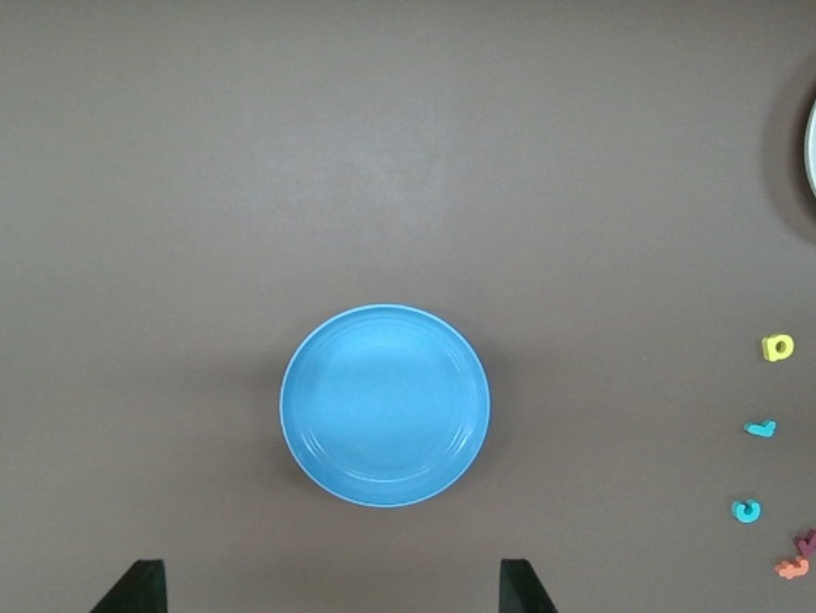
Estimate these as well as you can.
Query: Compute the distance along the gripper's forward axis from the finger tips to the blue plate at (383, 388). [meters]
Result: About 0.386 meters.
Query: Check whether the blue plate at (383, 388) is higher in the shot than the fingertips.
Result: Yep.
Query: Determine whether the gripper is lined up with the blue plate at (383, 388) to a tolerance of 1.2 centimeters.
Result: Nope.
